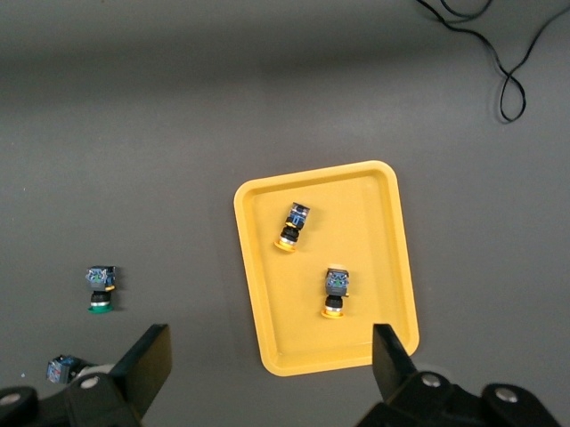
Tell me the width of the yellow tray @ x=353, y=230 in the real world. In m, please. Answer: 0.267
